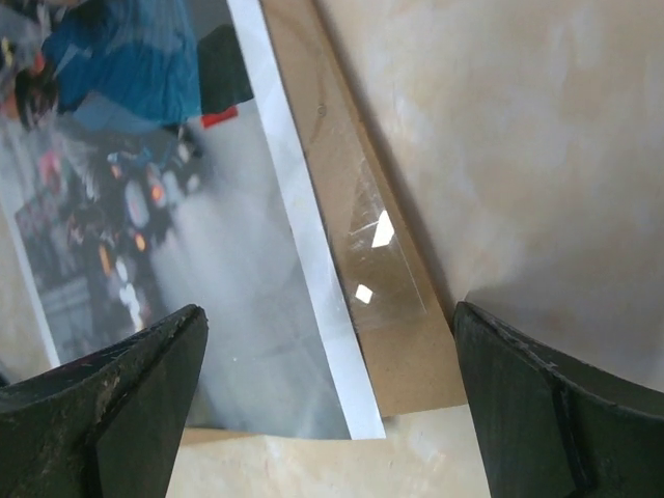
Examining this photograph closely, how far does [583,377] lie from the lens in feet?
0.281

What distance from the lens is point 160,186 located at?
229 millimetres

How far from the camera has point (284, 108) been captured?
0.565 ft

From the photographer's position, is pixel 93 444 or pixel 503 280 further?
pixel 503 280

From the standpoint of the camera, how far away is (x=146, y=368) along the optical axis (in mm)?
103

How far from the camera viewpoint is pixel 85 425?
7.8 centimetres

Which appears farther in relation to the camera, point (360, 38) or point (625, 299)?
point (360, 38)

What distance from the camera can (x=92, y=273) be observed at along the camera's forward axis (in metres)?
0.289

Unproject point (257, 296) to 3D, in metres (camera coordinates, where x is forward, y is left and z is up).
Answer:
(0.201, 0.033, -0.021)

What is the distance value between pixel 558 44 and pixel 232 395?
201 mm

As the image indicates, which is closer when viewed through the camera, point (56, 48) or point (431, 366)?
point (431, 366)

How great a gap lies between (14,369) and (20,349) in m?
0.039

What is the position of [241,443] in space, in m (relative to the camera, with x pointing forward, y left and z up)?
(0.235, 0.048, -0.102)

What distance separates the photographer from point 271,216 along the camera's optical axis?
187mm

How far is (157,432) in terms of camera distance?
0.108m

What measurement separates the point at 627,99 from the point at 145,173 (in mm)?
211

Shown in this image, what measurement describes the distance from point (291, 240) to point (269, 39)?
3.04 inches
